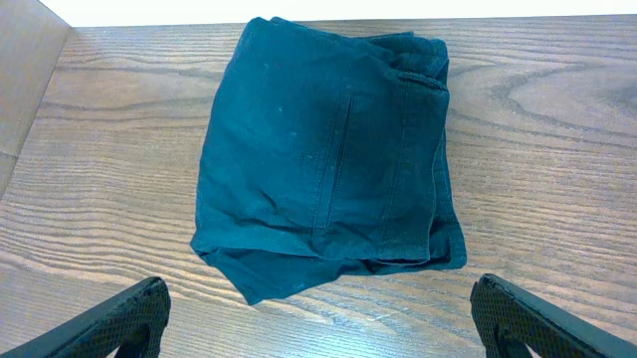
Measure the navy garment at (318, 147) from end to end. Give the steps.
True size: about 24.8 cm
Edge pixels: (308, 28), (331, 280)
Size in pixels = sqrt((331 - 308)^2 + (280 - 28)^2) = 253 px
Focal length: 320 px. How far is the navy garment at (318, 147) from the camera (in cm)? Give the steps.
Distance = focal length * true size / size in pixels = 320 * 24.8 / 253 = 31.4 cm
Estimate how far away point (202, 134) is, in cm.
39.3
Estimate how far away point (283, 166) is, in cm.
32.3
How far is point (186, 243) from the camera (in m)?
0.357
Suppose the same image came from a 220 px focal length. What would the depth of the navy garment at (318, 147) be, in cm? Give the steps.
Distance = focal length * true size / size in pixels = 220 * 24.8 / 253 = 21.6 cm
